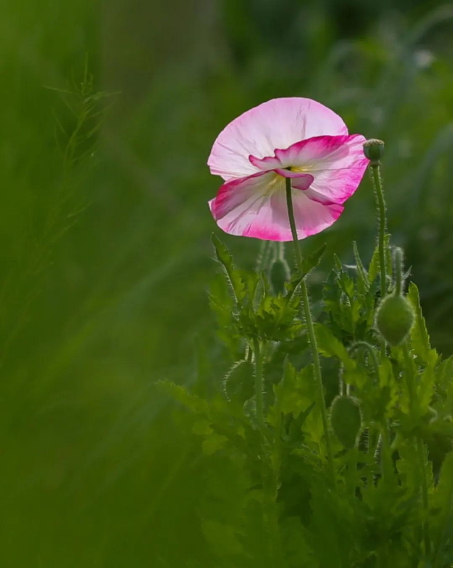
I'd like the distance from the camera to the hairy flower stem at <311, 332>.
~525 mm
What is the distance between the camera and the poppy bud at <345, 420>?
~519 mm
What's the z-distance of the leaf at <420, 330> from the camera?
~547 mm
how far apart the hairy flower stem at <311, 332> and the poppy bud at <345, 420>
~38 mm
